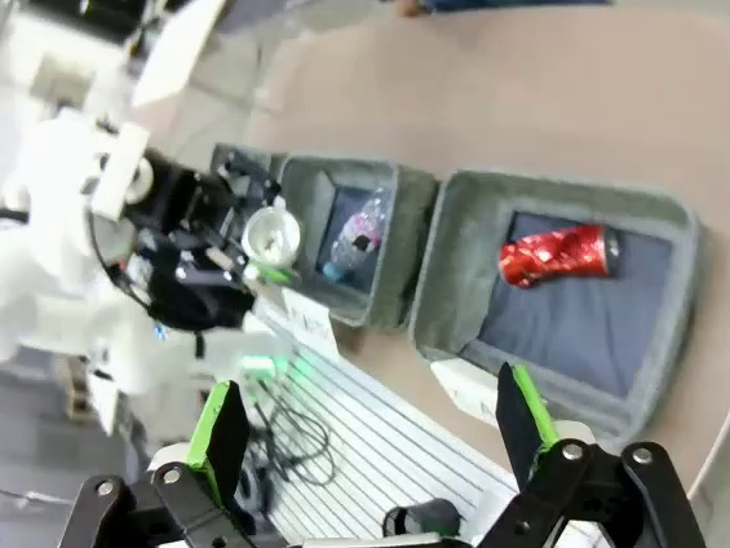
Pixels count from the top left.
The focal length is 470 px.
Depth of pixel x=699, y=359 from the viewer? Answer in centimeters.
The depth is 37.3cm.
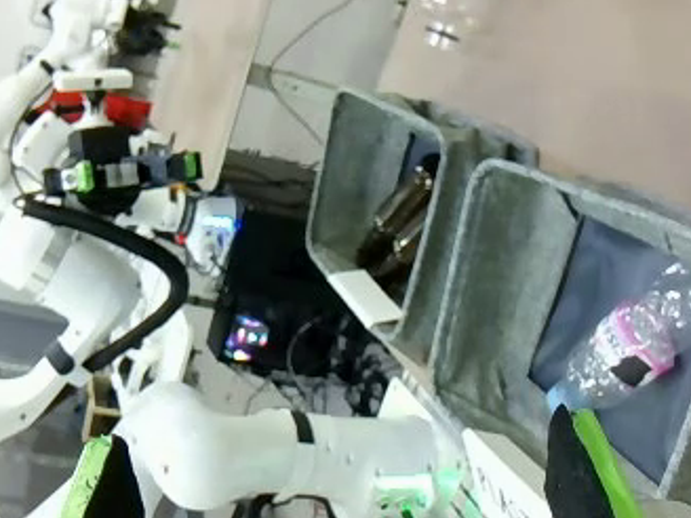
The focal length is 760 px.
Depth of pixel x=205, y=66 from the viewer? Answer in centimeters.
The depth is 207.4cm.
